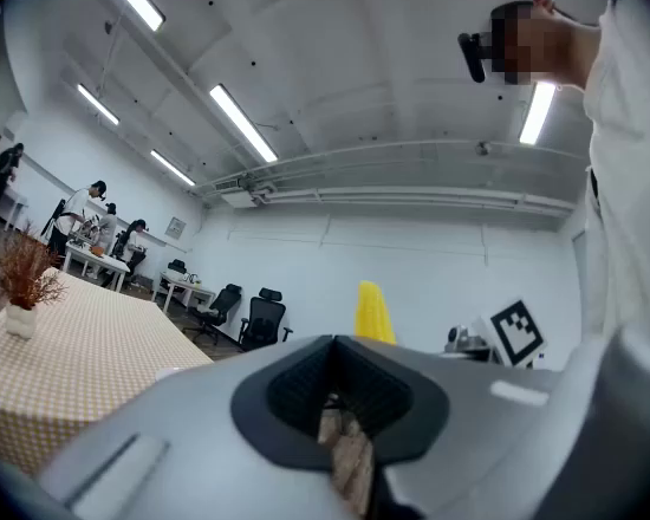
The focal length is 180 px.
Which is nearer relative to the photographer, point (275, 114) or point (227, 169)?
point (275, 114)

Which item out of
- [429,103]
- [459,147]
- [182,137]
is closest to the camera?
[429,103]

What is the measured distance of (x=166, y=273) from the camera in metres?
3.143

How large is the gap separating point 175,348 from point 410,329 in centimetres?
225.8

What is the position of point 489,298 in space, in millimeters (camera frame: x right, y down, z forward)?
(2050, 523, 1743)

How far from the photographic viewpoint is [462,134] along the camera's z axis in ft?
6.129

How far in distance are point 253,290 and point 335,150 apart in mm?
2614

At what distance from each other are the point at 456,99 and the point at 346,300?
3132 millimetres

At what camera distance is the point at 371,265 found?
2.487 meters

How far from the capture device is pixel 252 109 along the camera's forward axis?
213.7 centimetres

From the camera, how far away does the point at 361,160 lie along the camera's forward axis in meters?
2.780

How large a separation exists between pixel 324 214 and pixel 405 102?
217.3 centimetres

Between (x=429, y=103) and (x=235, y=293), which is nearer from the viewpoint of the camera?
(x=429, y=103)

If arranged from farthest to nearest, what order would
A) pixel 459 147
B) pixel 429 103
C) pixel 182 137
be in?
pixel 182 137
pixel 459 147
pixel 429 103

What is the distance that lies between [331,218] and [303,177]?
1129 mm

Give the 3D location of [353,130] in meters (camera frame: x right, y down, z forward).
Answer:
(0.446, -2.004, 2.341)

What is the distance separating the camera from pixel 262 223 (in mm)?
3619

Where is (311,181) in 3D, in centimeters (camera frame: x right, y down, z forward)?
(-27.7, -157.5, 336.4)

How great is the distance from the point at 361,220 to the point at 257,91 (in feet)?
8.406

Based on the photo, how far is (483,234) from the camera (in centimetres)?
199.0

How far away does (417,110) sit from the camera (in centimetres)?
178.0

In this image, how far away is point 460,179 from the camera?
2311mm
